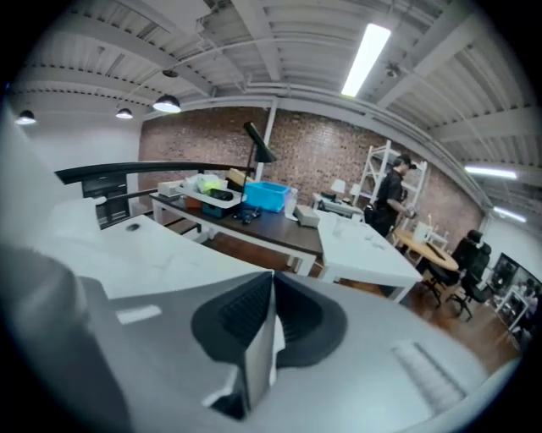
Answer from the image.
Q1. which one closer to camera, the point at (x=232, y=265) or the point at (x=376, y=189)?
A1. point at (x=232, y=265)

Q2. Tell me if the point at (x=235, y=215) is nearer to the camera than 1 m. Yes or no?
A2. Yes.

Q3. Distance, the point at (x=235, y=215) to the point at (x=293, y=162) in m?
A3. 2.22

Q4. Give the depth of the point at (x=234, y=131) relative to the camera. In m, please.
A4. 2.66

